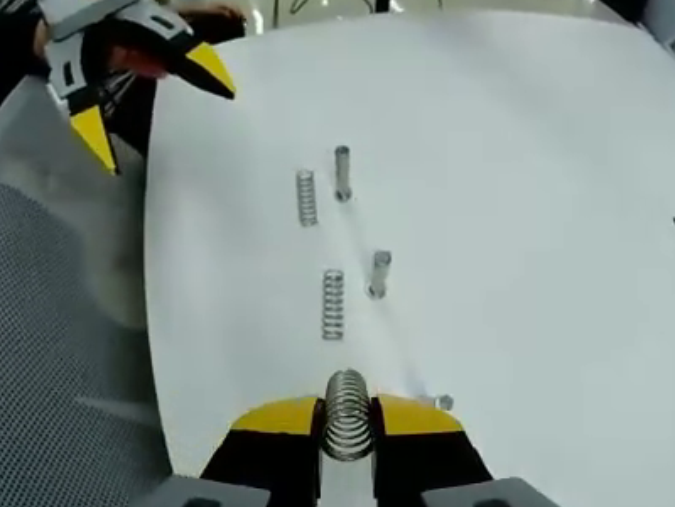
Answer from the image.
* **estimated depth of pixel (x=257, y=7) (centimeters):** 183
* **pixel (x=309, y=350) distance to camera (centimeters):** 26
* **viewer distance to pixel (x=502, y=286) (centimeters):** 27
